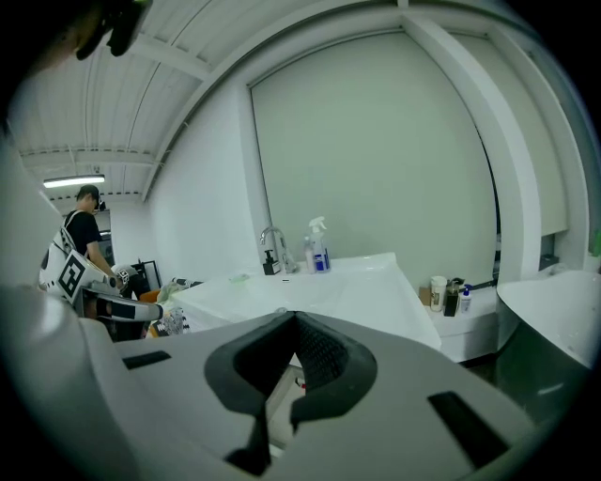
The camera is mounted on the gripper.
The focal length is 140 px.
How much farther the surface at (x=271, y=198) is than the spray bottle at (x=319, y=247) from the camera: 16.3 in.
How much farther the surface at (x=225, y=123) is than the surface at (x=410, y=252) from the camera: 9.8 in.
How much farther the surface at (x=223, y=225) is than the surface at (x=360, y=199) from the camera: 10.8 in.
The surface at (x=274, y=174) appears at a camera distance of 38.6 in.
The surface at (x=280, y=223) is at a depth of 40.0 in.
